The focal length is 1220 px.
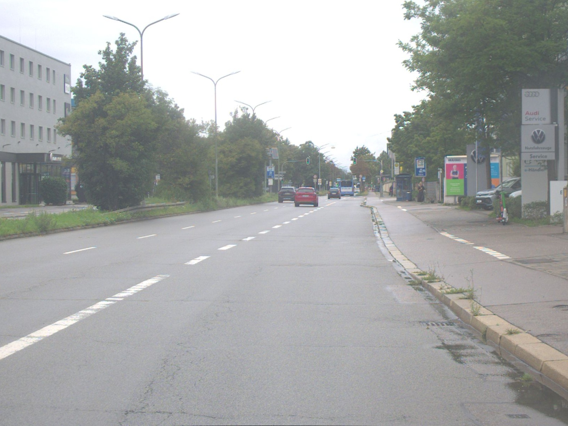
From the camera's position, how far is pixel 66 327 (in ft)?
48.2

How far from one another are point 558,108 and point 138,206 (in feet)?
72.9

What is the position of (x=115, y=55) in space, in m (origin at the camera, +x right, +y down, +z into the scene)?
(-7.70, -7.16, 55.58)

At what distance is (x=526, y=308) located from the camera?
627 inches

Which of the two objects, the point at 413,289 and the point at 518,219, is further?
the point at 518,219

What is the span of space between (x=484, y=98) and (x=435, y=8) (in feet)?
13.1

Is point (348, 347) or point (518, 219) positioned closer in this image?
point (348, 347)

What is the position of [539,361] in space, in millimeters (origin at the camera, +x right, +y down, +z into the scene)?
(2327, 1346, 11128)

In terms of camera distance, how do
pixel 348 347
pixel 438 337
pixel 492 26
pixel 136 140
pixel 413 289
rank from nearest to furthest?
pixel 348 347, pixel 438 337, pixel 413 289, pixel 492 26, pixel 136 140

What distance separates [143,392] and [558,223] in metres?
33.2

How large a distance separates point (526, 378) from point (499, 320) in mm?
3584

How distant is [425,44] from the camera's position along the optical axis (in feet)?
170

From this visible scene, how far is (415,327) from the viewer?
49.8 ft

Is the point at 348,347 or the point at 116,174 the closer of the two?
the point at 348,347

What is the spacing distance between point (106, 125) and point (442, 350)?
44302 mm

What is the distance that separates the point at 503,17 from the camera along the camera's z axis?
42.7 metres

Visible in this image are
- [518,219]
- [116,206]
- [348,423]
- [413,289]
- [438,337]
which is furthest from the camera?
[116,206]

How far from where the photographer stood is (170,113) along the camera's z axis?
5567 centimetres

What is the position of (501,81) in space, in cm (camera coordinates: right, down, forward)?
(746, -448, 4187)

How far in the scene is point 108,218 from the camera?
53377mm

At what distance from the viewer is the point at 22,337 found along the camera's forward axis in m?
13.7

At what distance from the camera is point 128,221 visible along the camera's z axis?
165 ft

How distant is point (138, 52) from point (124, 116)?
13.2 feet
